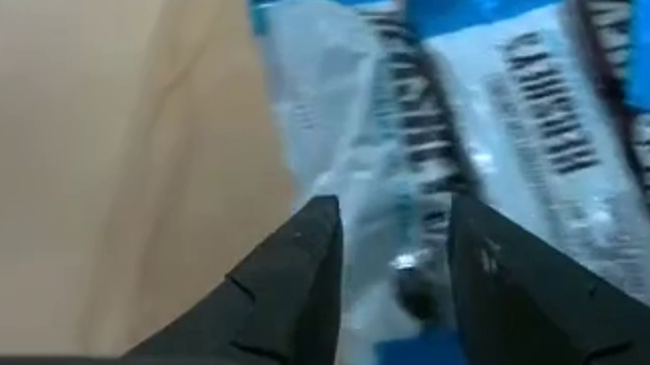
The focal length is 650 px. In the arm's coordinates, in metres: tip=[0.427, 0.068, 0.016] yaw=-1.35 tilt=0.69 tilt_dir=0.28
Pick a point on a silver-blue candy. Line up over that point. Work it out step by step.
Silver-blue candy: pixel (352, 133)
Spot straight below the gripper: (401, 240)
Error right in the picture ≈ -0.009 m
Error up in the picture ≈ 0.019 m
Picture right, in the arm's axes = (cos(yaw), sin(yaw)) = (cos(-1.35), sin(-1.35)) = (0.219, -0.976)
Picture up, in the arm's axes = (-sin(yaw), cos(yaw)) = (0.976, 0.219)
Move = error right * picture right + error up * picture up = -0.009 * (0.219, -0.976) + 0.019 * (0.976, 0.219) = (0.017, 0.013) m
Goal = tip + move = (0.427, 0.068) + (0.017, 0.013) = (0.444, 0.081) m
Length of the move = sqrt(0.017^2 + 0.013^2) = 0.021 m
Already lined up (within 0.02 m)? 0.021 >= 0.02, so no
